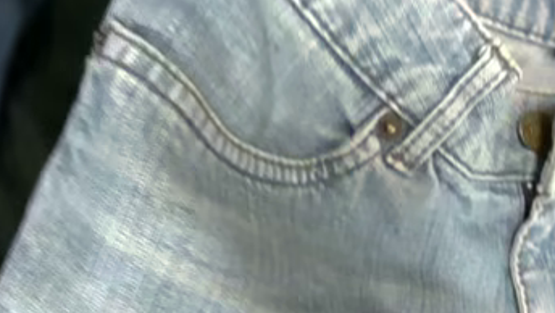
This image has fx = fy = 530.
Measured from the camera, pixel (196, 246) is fifteen centimetres away.
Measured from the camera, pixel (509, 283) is twenty-two centimetres away.
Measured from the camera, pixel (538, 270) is twenty-two centimetres away.
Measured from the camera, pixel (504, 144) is twenty-one centimetres away.
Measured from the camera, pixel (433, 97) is eighteen centimetres away.
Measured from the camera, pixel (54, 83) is sixteen centimetres away.
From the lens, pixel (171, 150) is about fifteen centimetres away.
